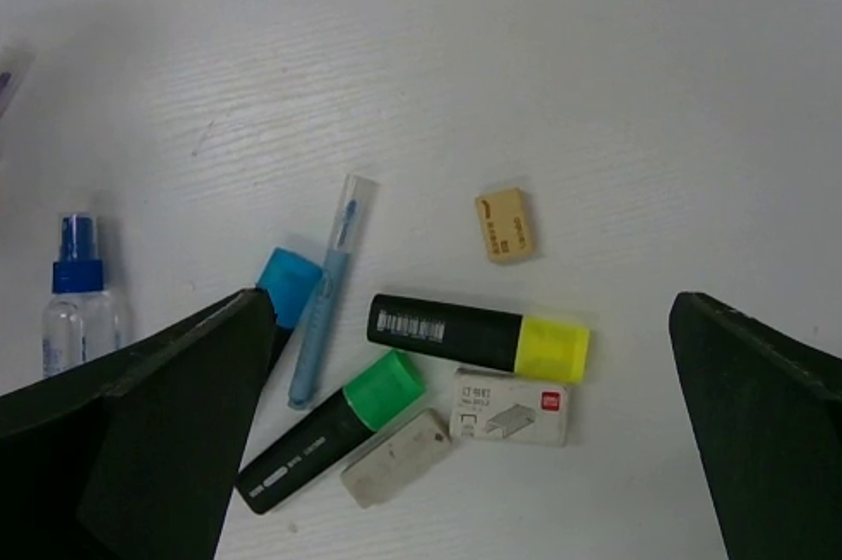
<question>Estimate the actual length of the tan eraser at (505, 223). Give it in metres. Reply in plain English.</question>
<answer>The maximum extent of the tan eraser at (505, 223) is roughly 0.033 metres.</answer>
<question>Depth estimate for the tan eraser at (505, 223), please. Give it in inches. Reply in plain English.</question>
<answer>The estimated depth of the tan eraser at (505, 223) from the camera is 12.6 inches.</answer>
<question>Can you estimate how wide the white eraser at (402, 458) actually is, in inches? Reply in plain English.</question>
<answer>The breadth of the white eraser at (402, 458) is about 0.9 inches.</answer>
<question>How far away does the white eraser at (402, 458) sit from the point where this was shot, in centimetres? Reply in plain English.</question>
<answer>Relative to the camera, the white eraser at (402, 458) sits at a depth of 31.9 centimetres.</answer>
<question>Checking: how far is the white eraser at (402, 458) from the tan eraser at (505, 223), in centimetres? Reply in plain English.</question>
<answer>From the white eraser at (402, 458) to the tan eraser at (505, 223) it is 12.1 centimetres.</answer>
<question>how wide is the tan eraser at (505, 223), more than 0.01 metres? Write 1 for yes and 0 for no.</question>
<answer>1</answer>
